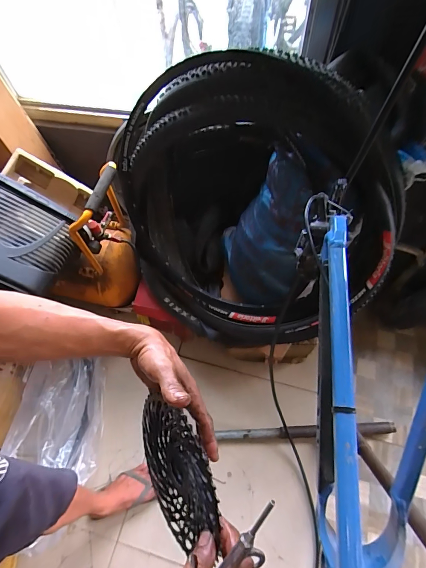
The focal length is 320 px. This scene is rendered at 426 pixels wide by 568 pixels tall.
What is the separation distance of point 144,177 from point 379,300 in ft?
3.166

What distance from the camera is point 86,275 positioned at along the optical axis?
103.8 centimetres

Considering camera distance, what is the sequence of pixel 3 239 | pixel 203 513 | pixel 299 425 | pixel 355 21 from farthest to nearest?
pixel 299 425
pixel 3 239
pixel 355 21
pixel 203 513

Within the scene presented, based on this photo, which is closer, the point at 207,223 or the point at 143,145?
the point at 143,145

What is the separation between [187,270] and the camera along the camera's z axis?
1.023m

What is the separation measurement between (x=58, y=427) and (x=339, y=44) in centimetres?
128.5

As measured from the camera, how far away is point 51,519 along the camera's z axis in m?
0.662

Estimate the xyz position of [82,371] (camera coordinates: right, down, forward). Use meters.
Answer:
(-0.447, 0.300, 1.101)

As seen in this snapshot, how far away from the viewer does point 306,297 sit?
83.6cm

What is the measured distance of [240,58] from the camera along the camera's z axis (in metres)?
0.591

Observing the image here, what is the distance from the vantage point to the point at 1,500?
49.5cm

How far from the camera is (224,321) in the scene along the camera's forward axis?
0.963 m

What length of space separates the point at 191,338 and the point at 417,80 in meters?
1.008

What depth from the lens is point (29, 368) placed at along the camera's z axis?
1094mm

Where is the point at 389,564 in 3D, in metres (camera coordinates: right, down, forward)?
(0.204, 0.324, 0.372)

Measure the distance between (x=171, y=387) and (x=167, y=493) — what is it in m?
0.197

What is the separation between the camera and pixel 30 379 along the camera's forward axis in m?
1.091

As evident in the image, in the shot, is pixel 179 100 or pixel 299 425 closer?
pixel 179 100

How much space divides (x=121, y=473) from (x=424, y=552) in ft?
3.092

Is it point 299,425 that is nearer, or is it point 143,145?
point 143,145

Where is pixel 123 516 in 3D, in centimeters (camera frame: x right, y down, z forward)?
(-28.1, 72.9, 101.1)

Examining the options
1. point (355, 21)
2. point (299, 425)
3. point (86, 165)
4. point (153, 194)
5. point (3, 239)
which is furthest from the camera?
point (86, 165)

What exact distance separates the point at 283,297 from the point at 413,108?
1.713 ft
